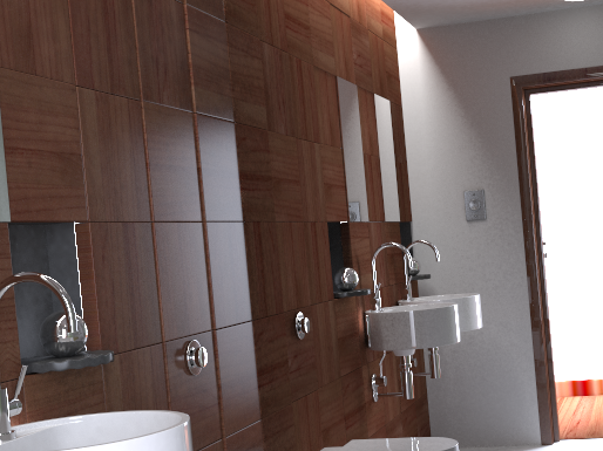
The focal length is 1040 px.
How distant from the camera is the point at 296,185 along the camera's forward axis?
3.29 m

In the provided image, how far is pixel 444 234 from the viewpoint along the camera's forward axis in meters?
3.14

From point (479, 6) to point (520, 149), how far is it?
1.47 feet

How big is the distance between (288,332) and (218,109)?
728 mm

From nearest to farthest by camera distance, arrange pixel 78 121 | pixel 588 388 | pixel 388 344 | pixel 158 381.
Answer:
1. pixel 78 121
2. pixel 158 381
3. pixel 588 388
4. pixel 388 344

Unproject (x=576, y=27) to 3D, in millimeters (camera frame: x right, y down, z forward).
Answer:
(806, -582, 3014)

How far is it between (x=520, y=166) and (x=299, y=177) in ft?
2.28

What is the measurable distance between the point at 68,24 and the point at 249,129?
0.95m

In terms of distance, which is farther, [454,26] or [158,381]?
[454,26]

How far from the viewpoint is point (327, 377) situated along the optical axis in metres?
3.26

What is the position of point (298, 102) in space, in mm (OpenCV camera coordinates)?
(-7, -385, 3289)

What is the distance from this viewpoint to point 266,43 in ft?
10.9

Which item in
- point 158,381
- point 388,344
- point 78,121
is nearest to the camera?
point 78,121

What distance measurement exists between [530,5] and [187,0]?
1009 millimetres

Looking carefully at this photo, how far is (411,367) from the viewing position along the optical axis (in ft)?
10.4

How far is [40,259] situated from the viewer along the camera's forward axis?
2.48 metres

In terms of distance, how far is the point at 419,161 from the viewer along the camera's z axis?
317cm

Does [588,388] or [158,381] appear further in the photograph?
[588,388]

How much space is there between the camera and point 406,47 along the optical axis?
10.4 feet

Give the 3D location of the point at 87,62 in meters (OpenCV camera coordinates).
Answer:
(-0.50, -0.39, 2.54)

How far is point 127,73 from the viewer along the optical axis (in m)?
2.73

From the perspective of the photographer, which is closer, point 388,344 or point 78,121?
point 78,121

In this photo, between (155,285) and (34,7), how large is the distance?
78 cm
